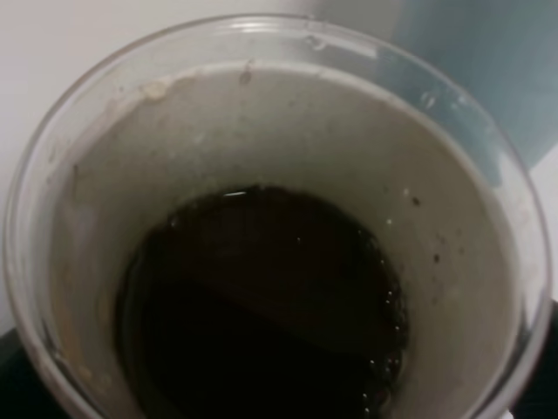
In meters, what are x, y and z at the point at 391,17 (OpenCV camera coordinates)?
(0.033, -0.057, 0.154)

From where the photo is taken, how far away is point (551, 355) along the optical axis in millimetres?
102

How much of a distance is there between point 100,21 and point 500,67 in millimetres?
149

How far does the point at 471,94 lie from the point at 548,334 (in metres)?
0.076

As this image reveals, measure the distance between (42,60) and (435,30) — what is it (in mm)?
138

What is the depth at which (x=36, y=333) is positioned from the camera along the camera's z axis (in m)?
0.099

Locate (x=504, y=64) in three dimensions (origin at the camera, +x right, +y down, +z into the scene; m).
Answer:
(0.060, -0.040, 0.141)

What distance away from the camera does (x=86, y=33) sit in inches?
7.99

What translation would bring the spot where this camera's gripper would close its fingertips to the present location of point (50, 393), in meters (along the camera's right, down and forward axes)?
(-0.049, 0.004, -0.017)

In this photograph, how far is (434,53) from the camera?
14.6 cm

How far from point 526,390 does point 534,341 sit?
12 millimetres

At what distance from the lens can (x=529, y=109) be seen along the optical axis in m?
0.164

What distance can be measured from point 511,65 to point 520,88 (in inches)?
0.48

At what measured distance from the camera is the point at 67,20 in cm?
20.5

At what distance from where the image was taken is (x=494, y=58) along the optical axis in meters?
0.140

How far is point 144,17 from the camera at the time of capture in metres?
0.210

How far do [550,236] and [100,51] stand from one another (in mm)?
174

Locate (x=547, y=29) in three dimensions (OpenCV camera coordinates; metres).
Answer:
(0.067, -0.045, 0.130)

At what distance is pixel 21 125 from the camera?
0.176 metres
